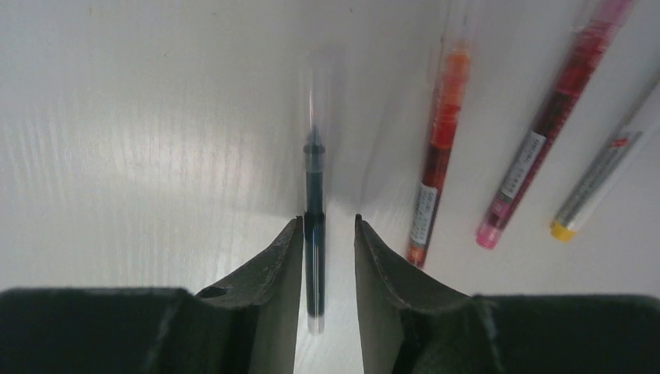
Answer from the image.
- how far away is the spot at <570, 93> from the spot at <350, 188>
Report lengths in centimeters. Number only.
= 9.7
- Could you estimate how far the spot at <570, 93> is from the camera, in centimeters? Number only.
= 13.3
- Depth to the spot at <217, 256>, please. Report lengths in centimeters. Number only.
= 16.5
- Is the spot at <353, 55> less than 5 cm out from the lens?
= No
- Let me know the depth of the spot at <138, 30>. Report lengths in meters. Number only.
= 0.116
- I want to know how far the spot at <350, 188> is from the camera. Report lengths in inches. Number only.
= 6.0
